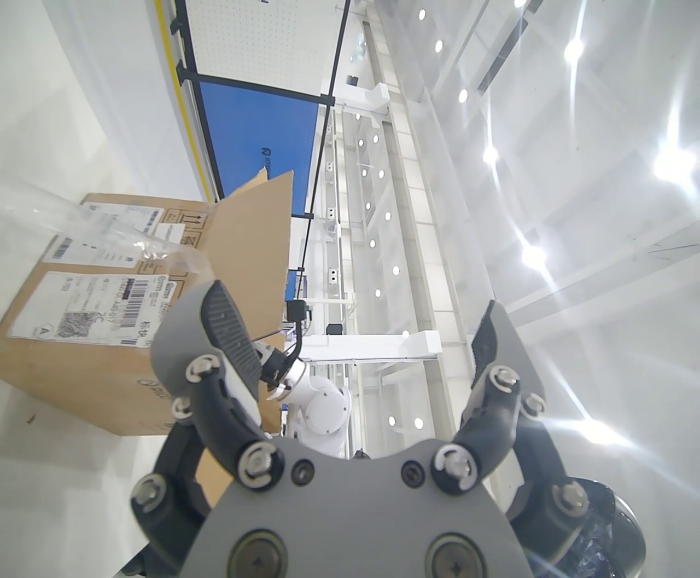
(1) Estimate the camera's range to pixel 607,416.
Solution: Around 305 cm
(2) What distance is pixel 582,236 from the camera at?
Solution: Around 334 cm
(3) distance from camera to pixel 627,224?
Solution: Around 288 cm
(4) In this picture, how far from the camera is pixel 234,115?
Solution: Around 215 cm
(5) Distance of pixel 171,140 from the lens?
Solution: Around 185 cm
(6) Which one is more in the foreground, pixel 257,334 or pixel 430,336?
Solution: Pixel 257,334
